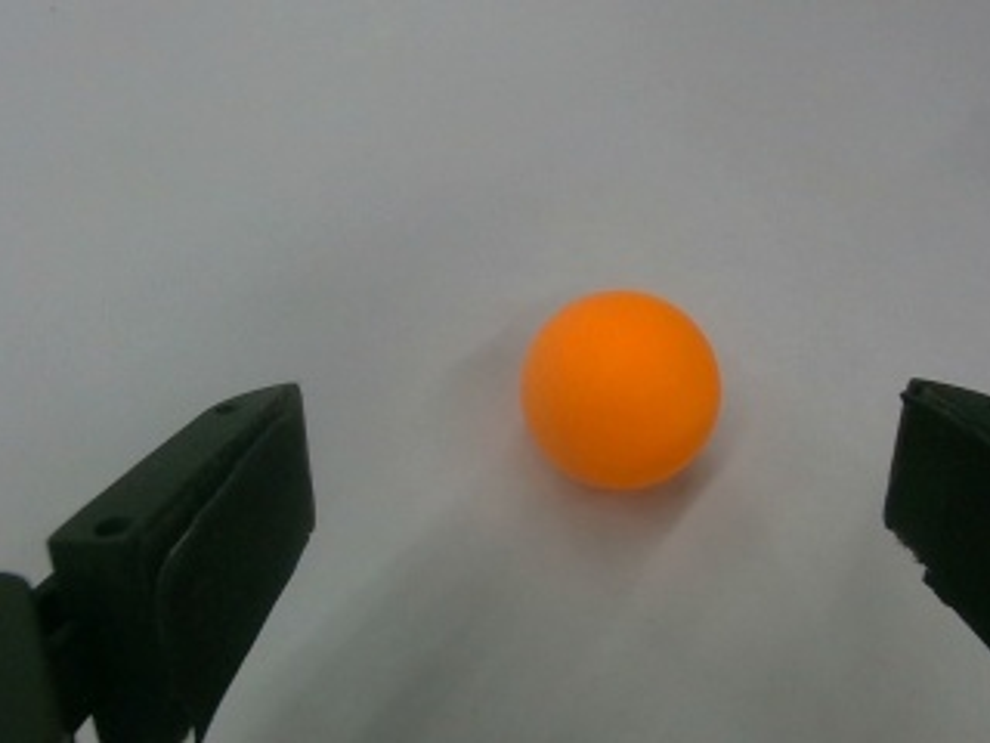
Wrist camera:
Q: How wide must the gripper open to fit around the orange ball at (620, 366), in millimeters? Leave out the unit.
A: 37
